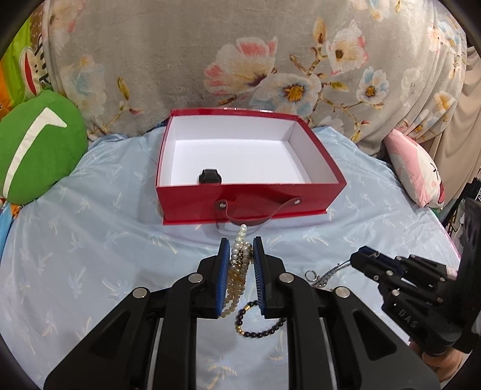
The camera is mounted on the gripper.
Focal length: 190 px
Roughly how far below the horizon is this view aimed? 43 degrees
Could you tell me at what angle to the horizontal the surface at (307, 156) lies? 88 degrees
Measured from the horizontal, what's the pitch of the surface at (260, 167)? 7 degrees
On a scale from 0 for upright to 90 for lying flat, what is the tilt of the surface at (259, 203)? 5 degrees
